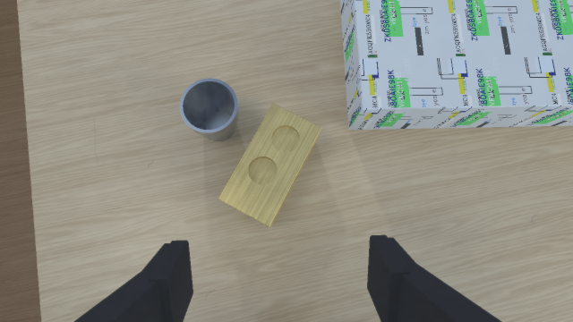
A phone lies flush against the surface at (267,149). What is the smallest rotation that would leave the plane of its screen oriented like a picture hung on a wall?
90 deg.
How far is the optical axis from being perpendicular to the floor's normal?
78 deg.
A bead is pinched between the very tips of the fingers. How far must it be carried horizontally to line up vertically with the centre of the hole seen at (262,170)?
0.065 metres.
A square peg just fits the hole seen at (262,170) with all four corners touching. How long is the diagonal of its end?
0.023 metres.
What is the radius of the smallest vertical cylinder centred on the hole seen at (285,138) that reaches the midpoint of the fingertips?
0.089 metres.
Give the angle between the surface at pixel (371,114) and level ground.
90 deg.
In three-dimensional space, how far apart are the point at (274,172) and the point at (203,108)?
0.094 metres.
